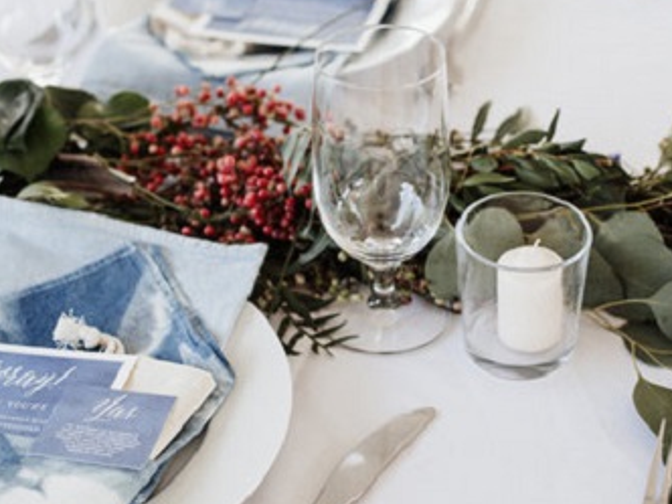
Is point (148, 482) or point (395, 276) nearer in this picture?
point (148, 482)

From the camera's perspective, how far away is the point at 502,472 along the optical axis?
2.75 feet

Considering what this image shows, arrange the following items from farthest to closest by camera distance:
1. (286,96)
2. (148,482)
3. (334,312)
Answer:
(286,96)
(334,312)
(148,482)

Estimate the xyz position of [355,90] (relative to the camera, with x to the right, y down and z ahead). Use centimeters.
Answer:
(1, -10, 85)

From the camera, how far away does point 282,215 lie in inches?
38.5

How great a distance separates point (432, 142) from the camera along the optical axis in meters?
0.87

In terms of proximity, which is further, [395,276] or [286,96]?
[286,96]

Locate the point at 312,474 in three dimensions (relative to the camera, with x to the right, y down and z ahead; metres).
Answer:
(-0.01, 0.14, 0.85)

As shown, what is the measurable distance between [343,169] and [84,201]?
9.4 inches

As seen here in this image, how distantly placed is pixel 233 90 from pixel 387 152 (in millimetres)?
186

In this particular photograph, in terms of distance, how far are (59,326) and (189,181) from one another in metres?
0.18

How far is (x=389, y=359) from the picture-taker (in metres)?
0.94

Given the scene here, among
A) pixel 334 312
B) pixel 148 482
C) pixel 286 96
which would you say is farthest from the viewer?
pixel 286 96

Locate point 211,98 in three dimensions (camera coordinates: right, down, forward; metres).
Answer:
(-0.10, -0.12, 1.07)

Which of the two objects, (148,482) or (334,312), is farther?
(334,312)

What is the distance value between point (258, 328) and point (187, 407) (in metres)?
0.10

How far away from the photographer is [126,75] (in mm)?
1207

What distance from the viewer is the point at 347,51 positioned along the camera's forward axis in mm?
1121

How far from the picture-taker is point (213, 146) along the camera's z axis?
1.02 meters

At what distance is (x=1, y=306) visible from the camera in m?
0.92

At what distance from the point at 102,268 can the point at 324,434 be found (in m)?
0.19

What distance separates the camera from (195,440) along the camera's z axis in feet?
2.72

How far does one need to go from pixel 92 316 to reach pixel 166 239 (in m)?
0.08
